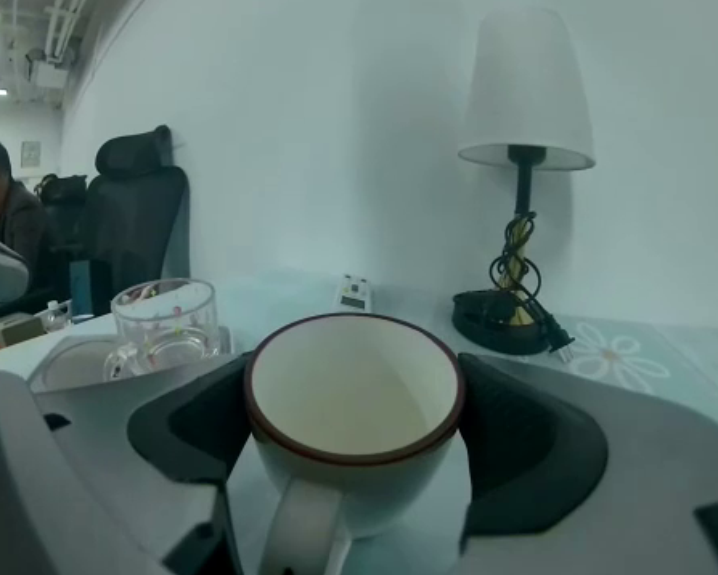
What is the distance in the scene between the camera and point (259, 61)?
0.376 meters

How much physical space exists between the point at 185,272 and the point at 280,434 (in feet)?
2.638

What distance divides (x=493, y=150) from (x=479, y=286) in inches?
8.03

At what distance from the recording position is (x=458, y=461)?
5.47 inches

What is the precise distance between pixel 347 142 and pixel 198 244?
1.741 feet

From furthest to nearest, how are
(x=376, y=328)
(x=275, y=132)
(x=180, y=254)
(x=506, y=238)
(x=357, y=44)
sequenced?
(x=180, y=254), (x=275, y=132), (x=357, y=44), (x=506, y=238), (x=376, y=328)

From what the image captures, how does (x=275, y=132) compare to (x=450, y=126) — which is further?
(x=275, y=132)

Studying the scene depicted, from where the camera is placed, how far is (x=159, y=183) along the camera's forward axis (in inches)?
22.04

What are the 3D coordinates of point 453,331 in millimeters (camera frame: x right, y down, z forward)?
(114, 55, 288)

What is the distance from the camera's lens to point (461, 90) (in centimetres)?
27.1

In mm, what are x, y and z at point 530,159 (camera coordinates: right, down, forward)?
(193, -134, 212)

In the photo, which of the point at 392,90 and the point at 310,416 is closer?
the point at 310,416

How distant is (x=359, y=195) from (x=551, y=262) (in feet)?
1.055

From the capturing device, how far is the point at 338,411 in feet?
0.265

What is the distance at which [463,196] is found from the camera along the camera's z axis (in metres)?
0.325

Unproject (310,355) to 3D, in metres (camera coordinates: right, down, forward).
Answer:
(-0.019, 0.027, 0.096)

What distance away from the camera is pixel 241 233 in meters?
0.527

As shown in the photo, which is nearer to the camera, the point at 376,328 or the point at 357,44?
the point at 376,328

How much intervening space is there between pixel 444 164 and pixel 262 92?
419 millimetres

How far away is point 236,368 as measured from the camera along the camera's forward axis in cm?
8.7

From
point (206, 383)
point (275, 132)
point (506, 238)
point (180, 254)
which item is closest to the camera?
point (206, 383)

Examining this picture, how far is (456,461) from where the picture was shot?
0.138 m

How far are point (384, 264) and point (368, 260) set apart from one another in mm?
29
